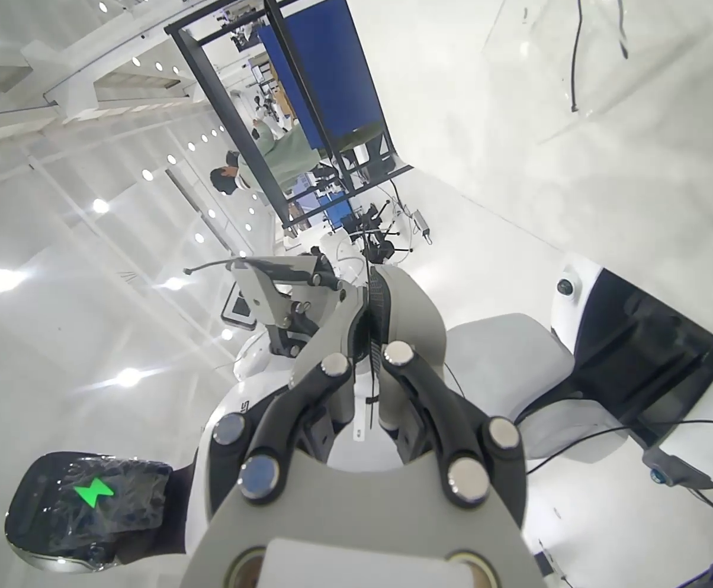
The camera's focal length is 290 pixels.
Question: Could you estimate how far the spot at pixel (379,38) is from the camera in m?
Answer: 0.45

Question: Work out how far the spot at pixel (164,126) is from the camera's viewpoint. Answer in m.
Answer: 5.02

Question: What's the 3D distance the spot at pixel (111,92) to the spot at pixel (124,262) in m?
Answer: 2.70

Question: How far is the spot at pixel (379,38) away from the spot at pixel (527,278) in m?
Answer: 1.38

Question: For this image, determine the depth of the spot at pixel (111,92). Answer in m.
Answer: 3.85

Question: What's the distance to the spot at pixel (527,278) from the camera position in m?
Answer: 1.46

Question: How far back from the lens is the spot at pixel (591,240) in m?
Answer: 0.25

